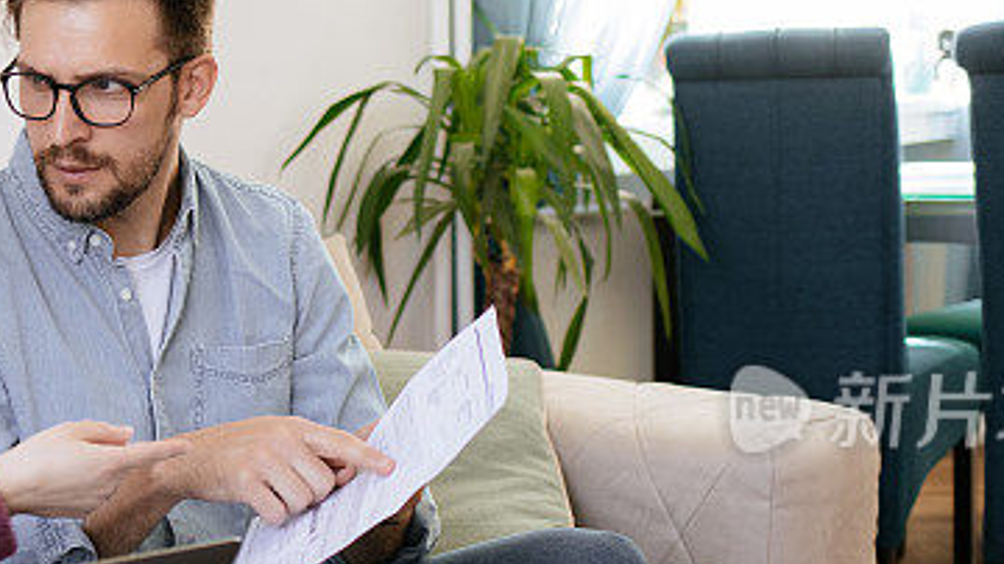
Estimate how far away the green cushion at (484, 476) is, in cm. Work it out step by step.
Opposite edges: (409, 351), (450, 552)
Real span ≈ 23.4 cm
Span in the image = sqrt((450 - 409)^2 + (552 - 351)^2) = 205 px
Focal length ≈ 2020 px
Distance from the camera = focal length * real span / span in the image = 2020 * 23.4 / 205 = 230.6 cm
